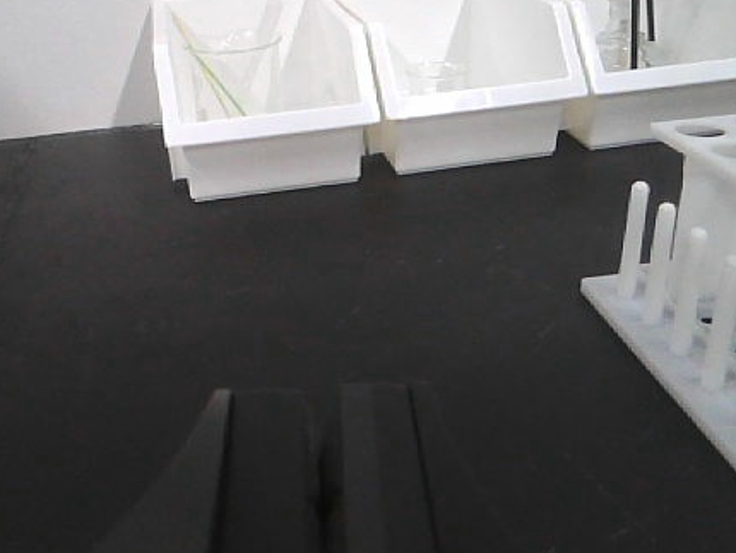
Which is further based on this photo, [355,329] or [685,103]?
[685,103]

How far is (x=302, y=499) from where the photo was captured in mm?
93

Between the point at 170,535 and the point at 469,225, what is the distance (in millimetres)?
512

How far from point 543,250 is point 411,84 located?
0.339 metres

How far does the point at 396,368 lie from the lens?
1.440 ft

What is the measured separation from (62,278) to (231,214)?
13.2 cm

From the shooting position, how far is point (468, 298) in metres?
0.499

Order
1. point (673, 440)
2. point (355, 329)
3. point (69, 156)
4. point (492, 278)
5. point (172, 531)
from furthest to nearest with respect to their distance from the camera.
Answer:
point (69, 156), point (492, 278), point (355, 329), point (673, 440), point (172, 531)

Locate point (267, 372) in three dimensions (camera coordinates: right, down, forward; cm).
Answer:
(-5.2, 5.0, 44.1)

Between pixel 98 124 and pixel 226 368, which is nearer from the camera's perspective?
pixel 226 368

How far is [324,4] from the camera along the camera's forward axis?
28.32 inches

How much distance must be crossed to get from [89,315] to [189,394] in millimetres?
108

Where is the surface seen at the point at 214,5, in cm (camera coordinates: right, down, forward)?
(-14.1, -25.0, 76.0)

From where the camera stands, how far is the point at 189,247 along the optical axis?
1.866 feet

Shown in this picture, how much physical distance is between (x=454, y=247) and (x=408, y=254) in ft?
0.102

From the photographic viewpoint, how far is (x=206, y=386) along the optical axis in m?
0.432

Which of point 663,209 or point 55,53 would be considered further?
point 55,53

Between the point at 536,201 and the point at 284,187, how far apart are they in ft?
0.618

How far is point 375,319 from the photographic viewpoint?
48.2 cm

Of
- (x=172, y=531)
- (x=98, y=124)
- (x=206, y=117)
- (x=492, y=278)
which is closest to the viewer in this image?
(x=172, y=531)

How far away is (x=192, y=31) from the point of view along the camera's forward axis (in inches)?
29.78

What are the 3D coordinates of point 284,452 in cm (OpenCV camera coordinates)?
(-1.0, 2.1, 10.1)

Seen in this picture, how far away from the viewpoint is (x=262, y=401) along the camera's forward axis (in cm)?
11.0
